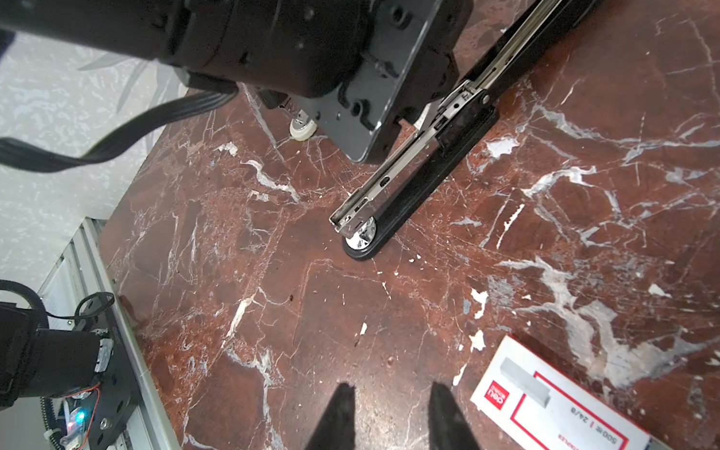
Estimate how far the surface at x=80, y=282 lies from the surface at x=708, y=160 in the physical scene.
0.741 m.
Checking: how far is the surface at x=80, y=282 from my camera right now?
0.551 m.
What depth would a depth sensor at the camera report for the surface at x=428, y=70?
0.110 m.
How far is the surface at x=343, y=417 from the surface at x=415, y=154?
0.179 m.
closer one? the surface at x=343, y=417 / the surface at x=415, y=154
The surface at x=343, y=417.
